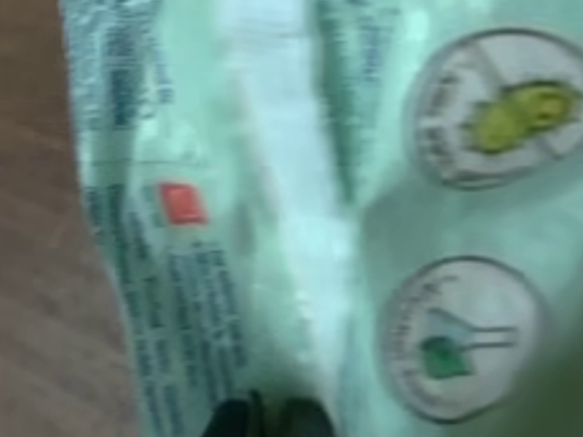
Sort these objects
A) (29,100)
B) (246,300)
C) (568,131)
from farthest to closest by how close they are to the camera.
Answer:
(29,100) → (246,300) → (568,131)

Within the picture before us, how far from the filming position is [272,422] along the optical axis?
0.086 m

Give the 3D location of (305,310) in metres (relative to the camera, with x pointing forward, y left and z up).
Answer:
(0.076, -0.001, -0.008)

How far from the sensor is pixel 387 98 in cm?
6.5

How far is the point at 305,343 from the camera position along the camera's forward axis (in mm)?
79

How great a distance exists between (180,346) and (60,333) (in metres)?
0.065

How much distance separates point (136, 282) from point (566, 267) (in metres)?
0.047

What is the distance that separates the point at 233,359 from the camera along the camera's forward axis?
0.291 ft

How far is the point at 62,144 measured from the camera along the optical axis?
13.8 centimetres

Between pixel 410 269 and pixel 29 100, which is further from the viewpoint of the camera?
pixel 29 100

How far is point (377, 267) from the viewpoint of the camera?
68mm

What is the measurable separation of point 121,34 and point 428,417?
0.155 ft

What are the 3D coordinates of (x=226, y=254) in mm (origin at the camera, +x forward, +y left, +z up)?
(84, 7, -3)

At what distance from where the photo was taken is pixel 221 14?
0.234 ft

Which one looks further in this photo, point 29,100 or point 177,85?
point 29,100

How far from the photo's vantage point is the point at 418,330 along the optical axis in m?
0.069

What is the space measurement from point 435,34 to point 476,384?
0.095ft

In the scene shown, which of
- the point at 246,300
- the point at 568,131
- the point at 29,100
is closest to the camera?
the point at 568,131

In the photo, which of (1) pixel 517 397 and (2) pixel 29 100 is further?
(2) pixel 29 100

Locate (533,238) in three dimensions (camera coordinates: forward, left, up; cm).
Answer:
(6.7, -1.9, -0.2)

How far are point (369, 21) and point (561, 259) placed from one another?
0.080ft

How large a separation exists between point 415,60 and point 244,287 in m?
0.031

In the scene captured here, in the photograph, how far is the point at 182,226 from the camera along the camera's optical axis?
86 mm
